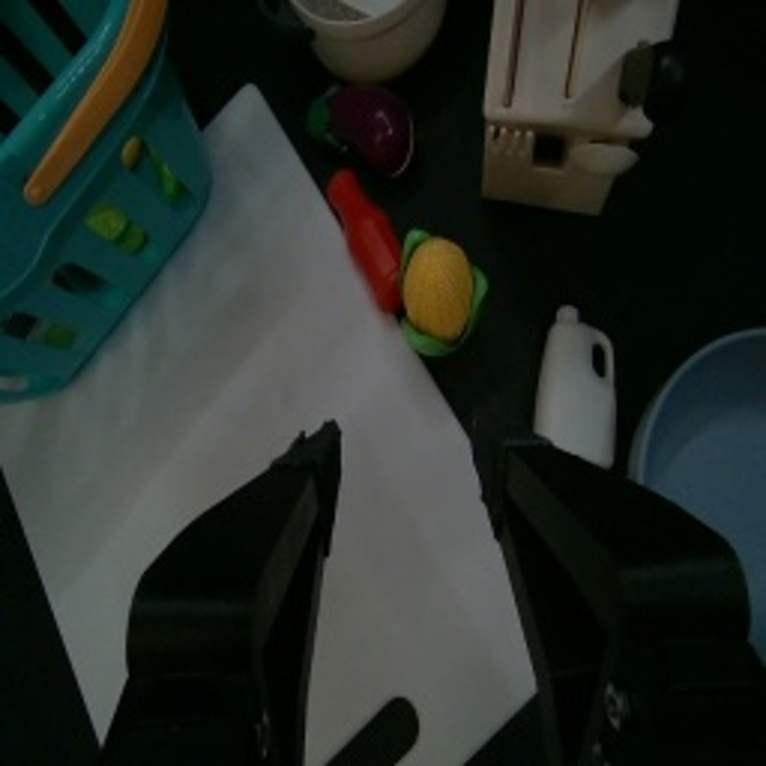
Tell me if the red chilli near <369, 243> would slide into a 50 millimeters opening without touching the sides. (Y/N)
Y
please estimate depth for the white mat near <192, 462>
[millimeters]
About 279 millimeters
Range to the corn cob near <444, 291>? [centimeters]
About 20.9 centimeters
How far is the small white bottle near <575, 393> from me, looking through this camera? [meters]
About 0.223 meters
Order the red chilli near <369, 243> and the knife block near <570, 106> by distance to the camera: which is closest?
The knife block
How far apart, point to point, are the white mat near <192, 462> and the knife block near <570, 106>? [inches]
About 9.5 inches
